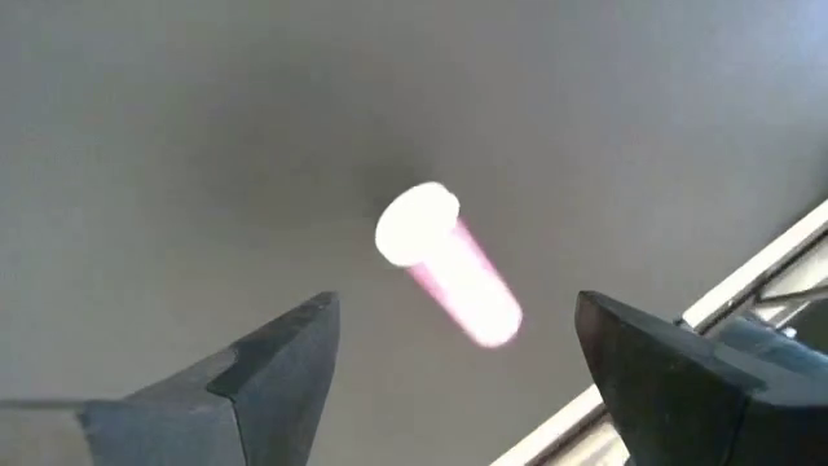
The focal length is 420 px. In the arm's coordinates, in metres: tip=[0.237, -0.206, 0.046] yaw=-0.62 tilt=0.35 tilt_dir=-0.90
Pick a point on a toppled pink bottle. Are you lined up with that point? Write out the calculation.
Toppled pink bottle: pixel (448, 264)
Going straight down, the gripper lands at: (417, 257)
Error right in the picture ≈ 0.012 m
Error up in the picture ≈ -0.006 m
Picture right, in the arm's axes = (cos(yaw), sin(yaw)) = (cos(-0.62), sin(-0.62)) = (0.814, -0.581)
Picture up, in the arm's axes = (-sin(yaw), cos(yaw)) = (0.581, 0.814)
Move = error right × picture right + error up × picture up = 0.012 × (0.814, -0.581) + (-0.006) × (0.581, 0.814) = (0.006, -0.012) m
New position = tip + move = (0.237, -0.206) + (0.006, -0.012) = (0.243, -0.218) m
Length of the move = √(0.006² + (-0.012)²) = 0.013 m
Lined up (within 0.02 m)? 0.013 < 0.02, so yes
